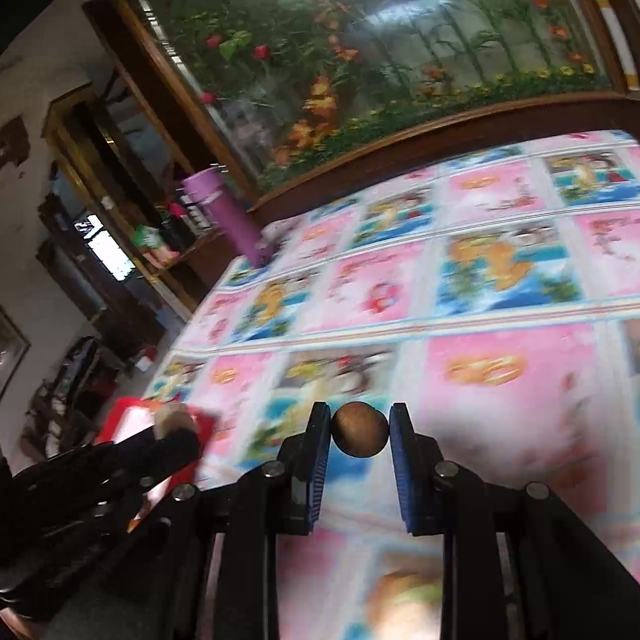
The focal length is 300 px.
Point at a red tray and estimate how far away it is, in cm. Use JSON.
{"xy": [121, 419], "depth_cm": 37.1}
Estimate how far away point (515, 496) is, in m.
0.06
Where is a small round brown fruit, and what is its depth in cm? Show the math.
Pixel: (360, 430)
Opposite edges: (359, 401), (359, 458)
Size in the image = 458 - 401 = 57 px
Actual size ≈ 2.3 cm
Depth = focal length · actual size / size in the image = 300 · 2.3 / 57 = 12.1 cm
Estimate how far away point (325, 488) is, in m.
0.18
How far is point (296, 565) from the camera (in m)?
0.15
